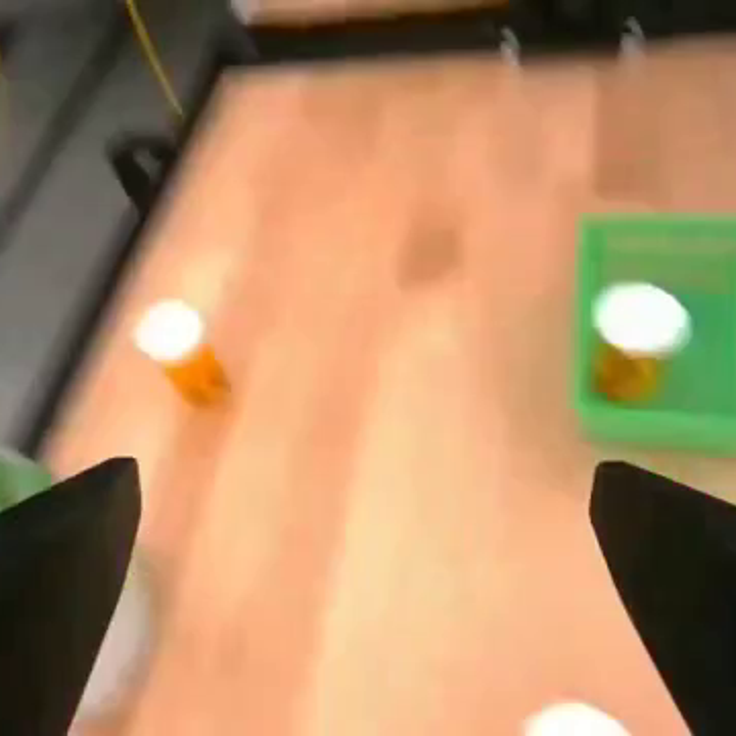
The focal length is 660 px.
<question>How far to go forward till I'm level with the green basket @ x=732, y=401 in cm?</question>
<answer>28.3 centimetres.</answer>
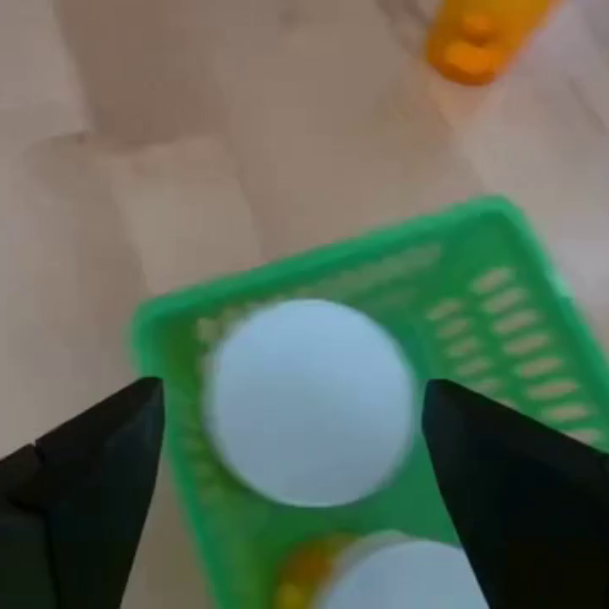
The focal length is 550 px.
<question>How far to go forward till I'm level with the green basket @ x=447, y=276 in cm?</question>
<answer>7.3 centimetres.</answer>
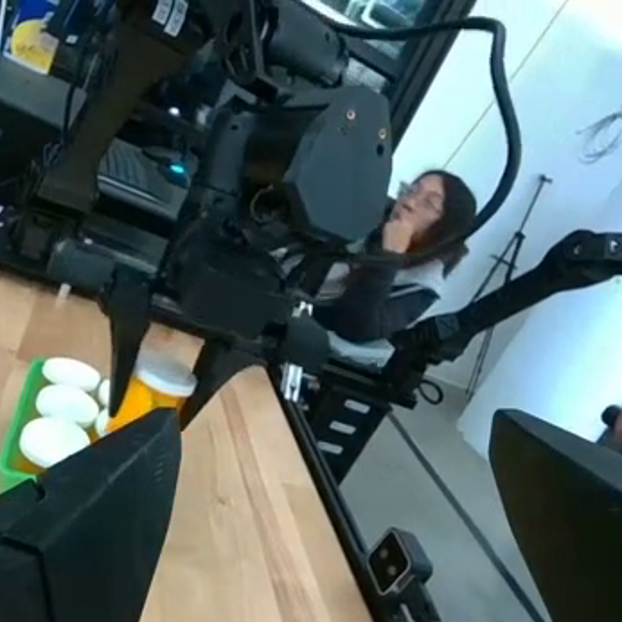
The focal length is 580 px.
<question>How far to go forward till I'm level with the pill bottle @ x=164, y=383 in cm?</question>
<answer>24.2 centimetres.</answer>
